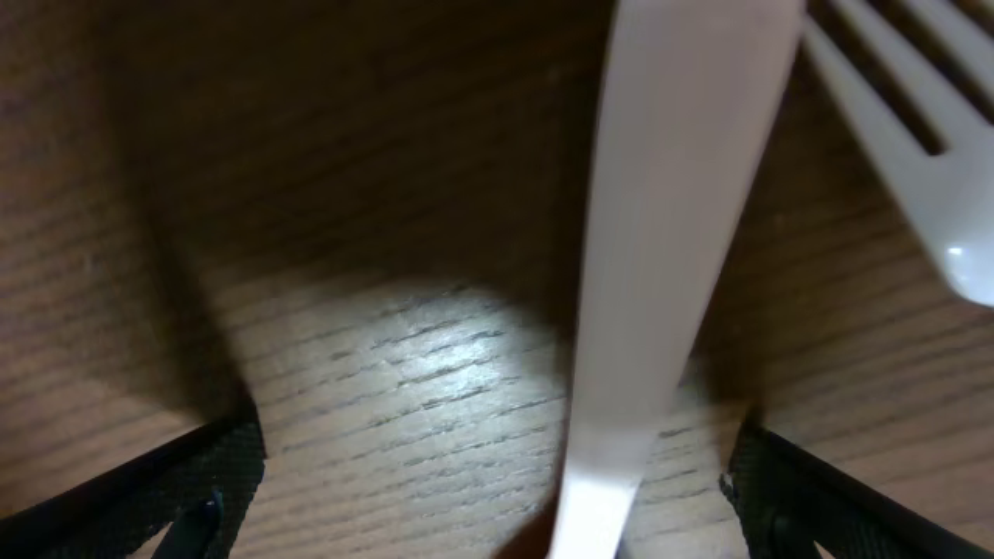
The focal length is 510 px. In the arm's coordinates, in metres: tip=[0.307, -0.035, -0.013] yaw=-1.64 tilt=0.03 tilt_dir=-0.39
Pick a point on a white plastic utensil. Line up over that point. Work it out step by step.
White plastic utensil: at (940, 184)
Spot straight below the gripper: (491, 455)
Offset right in the picture ≈ 0.063 m
Offset up in the picture ≈ 0.055 m
Picture right, in the arm's axes = (cos(yaw), sin(yaw)) = (cos(-1.64), sin(-1.64)) = (-0.069, -0.998)
Picture up, in the arm's axes = (-sin(yaw), cos(yaw)) = (0.998, -0.069)
Move = offset right * picture right + offset up * picture up = 0.063 * (-0.069, -0.998) + 0.055 * (0.998, -0.069) = (0.051, -0.067) m
Goal = tip + move = (0.307, -0.035) + (0.051, -0.067) = (0.358, -0.102) m
Length of the move = sqrt(0.051^2 + (-0.067)^2) = 0.084 m
Lined up before moving (within 0.02 m)? 0.084 >= 0.02, so no
